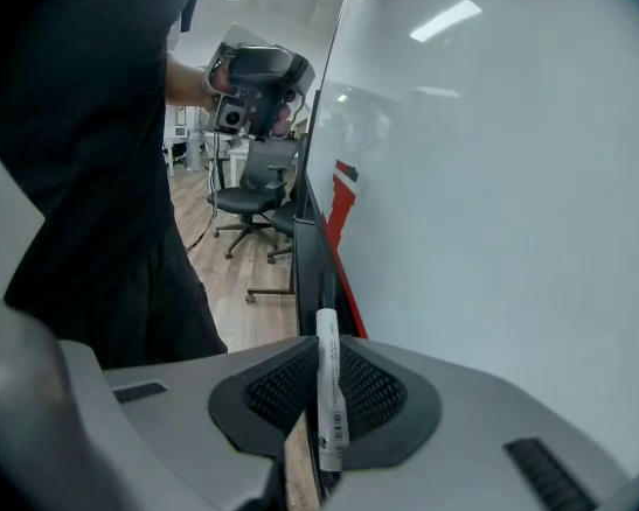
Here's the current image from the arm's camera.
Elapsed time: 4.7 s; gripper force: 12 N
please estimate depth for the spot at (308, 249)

About 268mm.

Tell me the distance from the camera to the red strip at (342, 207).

It's about 225mm away.

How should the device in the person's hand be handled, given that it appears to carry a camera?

Hold it firmly by its grip and avoid touching the lens.

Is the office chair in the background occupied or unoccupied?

Unoccupied

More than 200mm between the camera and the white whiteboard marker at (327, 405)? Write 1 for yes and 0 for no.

0

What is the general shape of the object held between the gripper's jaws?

A slender cylinder

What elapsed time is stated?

4.7 s

